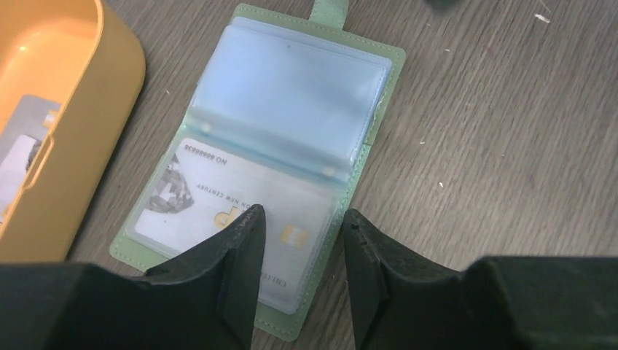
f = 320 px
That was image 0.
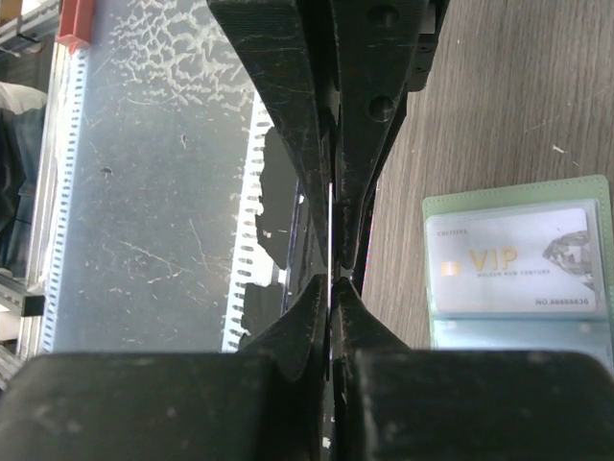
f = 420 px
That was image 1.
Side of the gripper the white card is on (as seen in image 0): left
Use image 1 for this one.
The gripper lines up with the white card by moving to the right.
